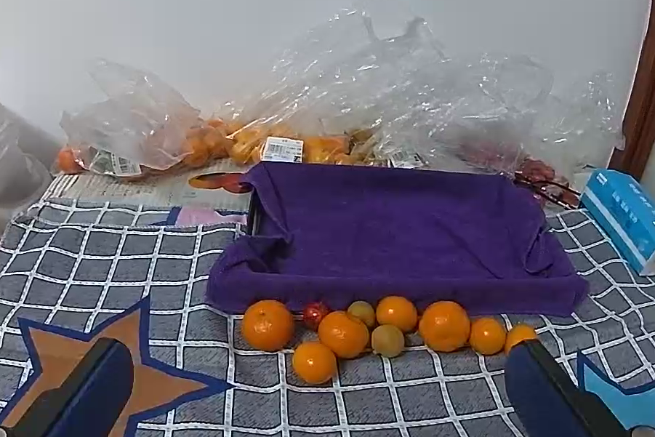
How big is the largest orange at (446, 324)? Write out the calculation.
Physical size ≈ 4.1 cm
Edges: (427, 344), (463, 308)
Size in the image = √((463 − 427)² + (344 − 308)²) = 51 px
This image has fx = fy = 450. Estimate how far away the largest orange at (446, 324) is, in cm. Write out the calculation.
Distance from the camera = focal length × physical size ÷ size in the image = 450 × 4.1 ÷ 51 = 36.2 cm
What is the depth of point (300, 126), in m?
0.59
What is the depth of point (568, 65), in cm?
63.9
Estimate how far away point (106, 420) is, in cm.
8.7
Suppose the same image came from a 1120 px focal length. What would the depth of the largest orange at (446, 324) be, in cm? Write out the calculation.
Distance from the camera = focal length × physical size ÷ size in the image = 1120 × 4.1 ÷ 51 = 90.0 cm
